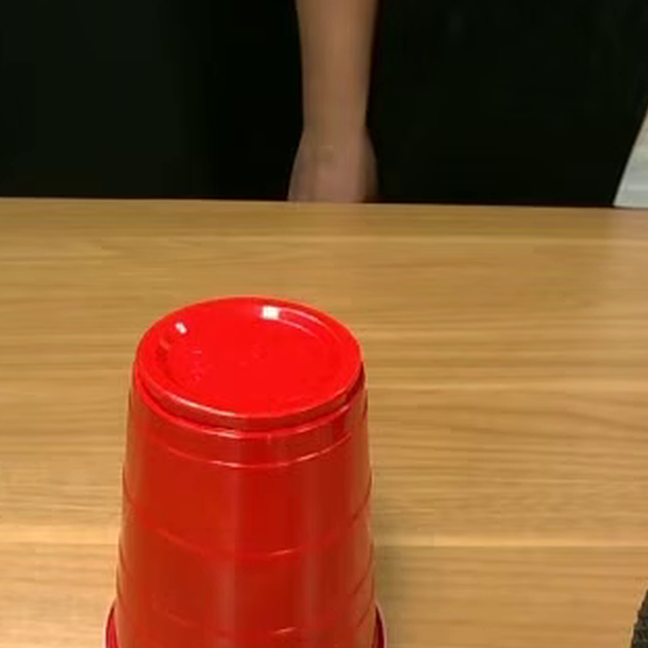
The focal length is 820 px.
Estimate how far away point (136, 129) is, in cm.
65.2
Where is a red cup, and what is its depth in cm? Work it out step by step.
Position in the image: (246, 626)
Endpoints: (121, 528), (368, 528)
Span in the image = 368 - 121 = 247 px
Physical span: about 7.0 cm
Depth = focal length * physical span / span in the image = 820 * 7.0 / 247 = 23.2 cm
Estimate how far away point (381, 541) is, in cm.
31.7
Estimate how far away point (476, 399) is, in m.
0.40
